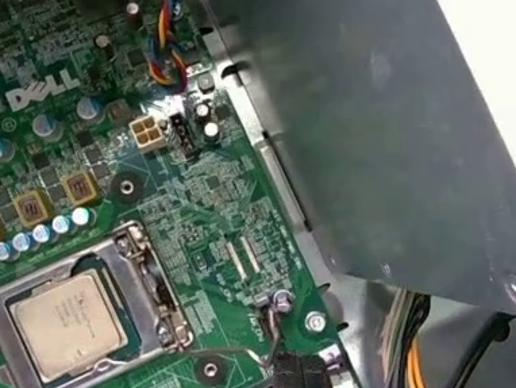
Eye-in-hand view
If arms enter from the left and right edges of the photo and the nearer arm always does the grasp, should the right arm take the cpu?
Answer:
no
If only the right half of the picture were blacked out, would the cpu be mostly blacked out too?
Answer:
no
